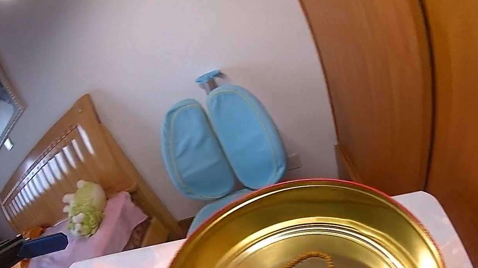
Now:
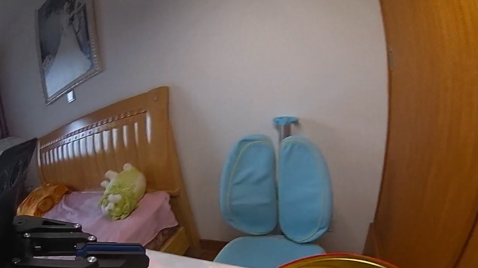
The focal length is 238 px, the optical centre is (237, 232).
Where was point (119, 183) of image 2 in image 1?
[77, 202]
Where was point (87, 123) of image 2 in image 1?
[32, 161]
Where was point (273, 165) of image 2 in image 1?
[207, 123]
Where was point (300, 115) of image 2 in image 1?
[222, 66]
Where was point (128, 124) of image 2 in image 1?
[67, 144]
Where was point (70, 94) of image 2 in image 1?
[7, 142]
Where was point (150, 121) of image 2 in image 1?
[85, 133]
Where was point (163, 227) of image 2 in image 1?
[134, 225]
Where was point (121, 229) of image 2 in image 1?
[94, 245]
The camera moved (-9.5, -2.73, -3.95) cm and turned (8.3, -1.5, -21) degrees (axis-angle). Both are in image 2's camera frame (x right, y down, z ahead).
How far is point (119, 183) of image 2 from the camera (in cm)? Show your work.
In image 1: (77, 202)
Lens distortion: too large to triangulate
Estimated depth ≈ 108.0 cm
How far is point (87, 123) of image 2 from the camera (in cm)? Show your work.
In image 1: (32, 161)
Lens distortion: too large to triangulate
Estimated depth ≈ 130.5 cm
